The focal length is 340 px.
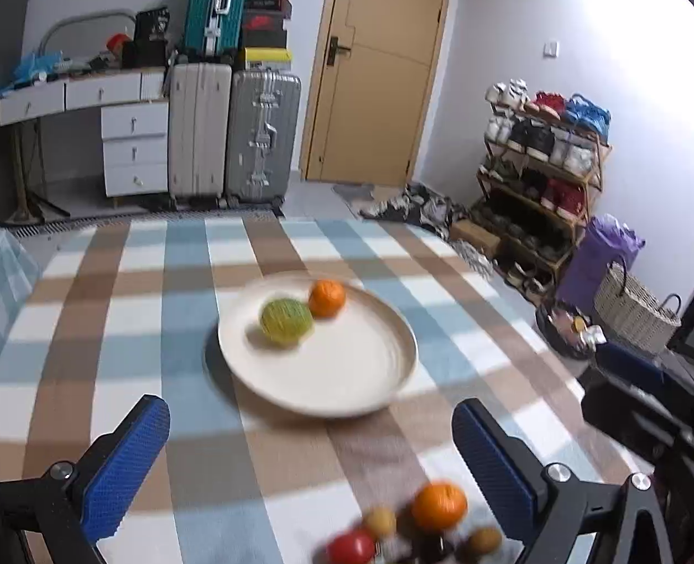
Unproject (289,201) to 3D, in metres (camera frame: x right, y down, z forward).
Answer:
(-0.348, -0.500, 2.053)

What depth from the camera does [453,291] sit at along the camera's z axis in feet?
1.70

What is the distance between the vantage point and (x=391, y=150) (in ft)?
8.64

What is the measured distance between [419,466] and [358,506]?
66 millimetres

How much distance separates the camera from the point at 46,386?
0.21 meters

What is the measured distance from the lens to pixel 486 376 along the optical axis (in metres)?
0.36

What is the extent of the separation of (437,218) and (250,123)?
1311mm

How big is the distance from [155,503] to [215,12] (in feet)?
6.03

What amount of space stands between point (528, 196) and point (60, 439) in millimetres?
1905

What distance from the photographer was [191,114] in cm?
140.1

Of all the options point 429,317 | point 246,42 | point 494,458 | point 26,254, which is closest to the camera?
point 494,458

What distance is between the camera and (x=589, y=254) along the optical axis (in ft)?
4.04

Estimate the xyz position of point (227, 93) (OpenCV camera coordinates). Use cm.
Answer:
(-56.1, -94.1, 142.2)

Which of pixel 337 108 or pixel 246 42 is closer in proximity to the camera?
pixel 246 42

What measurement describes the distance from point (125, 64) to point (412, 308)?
177.3cm

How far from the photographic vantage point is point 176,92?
130.8 cm

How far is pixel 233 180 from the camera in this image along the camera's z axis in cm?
169.3

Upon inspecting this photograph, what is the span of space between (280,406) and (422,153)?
2.85 m

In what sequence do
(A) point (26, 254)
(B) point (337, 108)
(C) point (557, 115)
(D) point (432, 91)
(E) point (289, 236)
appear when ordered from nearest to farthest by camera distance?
1. (E) point (289, 236)
2. (A) point (26, 254)
3. (C) point (557, 115)
4. (B) point (337, 108)
5. (D) point (432, 91)

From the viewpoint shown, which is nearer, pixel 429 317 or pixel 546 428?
pixel 546 428

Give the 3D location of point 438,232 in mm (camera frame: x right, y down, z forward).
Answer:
(513, -276, 1844)

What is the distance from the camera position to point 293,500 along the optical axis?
20.6 cm
